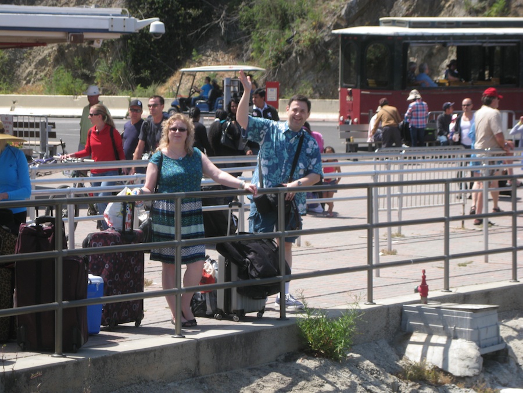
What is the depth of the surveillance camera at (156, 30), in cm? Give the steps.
Opposite edges: (156, 20), (156, 39)
Real size: about 31.8 cm
Apparent size = 39 - 20 = 19 px
Focal length: about 1620 px
Depth = focal length * real size / apparent size = 1620 * 31.8 / 19 = 2711.4 cm
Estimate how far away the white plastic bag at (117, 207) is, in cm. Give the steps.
Opposite edges: (127, 187), (125, 231)
Real size: about 33.3 cm
Apparent size = sqrt((127 - 125)^2 + (231 - 187)^2) = 44 px
Depth = focal length * real size / apparent size = 1620 * 33.3 / 44 = 1226.0 cm
